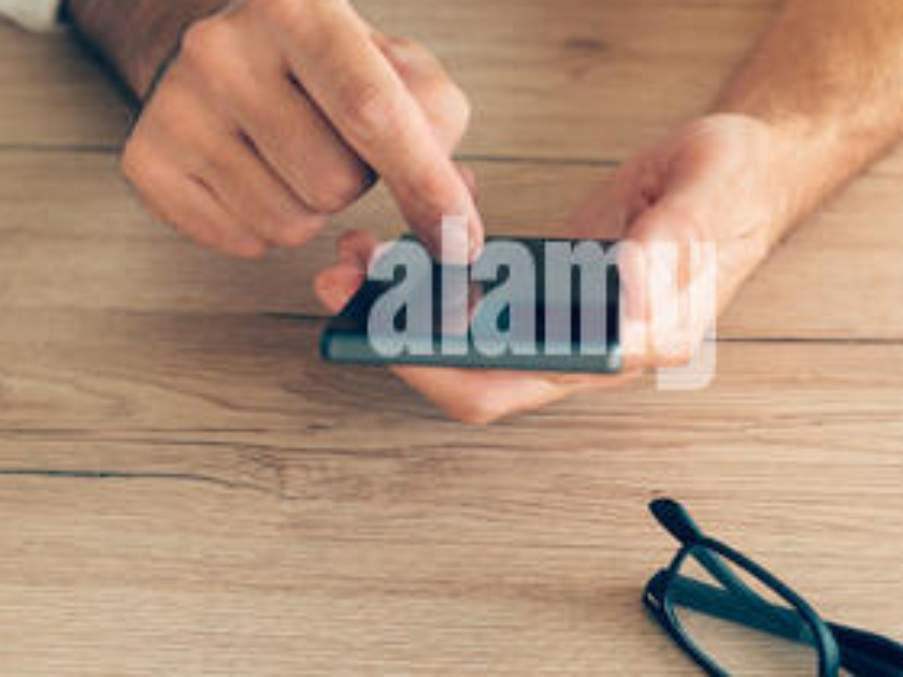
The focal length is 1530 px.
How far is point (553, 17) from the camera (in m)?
0.812
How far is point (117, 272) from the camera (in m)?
0.648
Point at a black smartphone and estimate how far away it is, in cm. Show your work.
Pixel: (485, 307)
Opposite edges: (330, 320), (620, 301)
Apparent size = sqrt((620 - 330)^2 + (320 - 301)^2) = 291 px
Real size ≈ 10.2 cm
Depth = focal length * real size / apparent size = 1530 * 10.2 / 291 = 53.6 cm
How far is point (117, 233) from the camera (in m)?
0.668
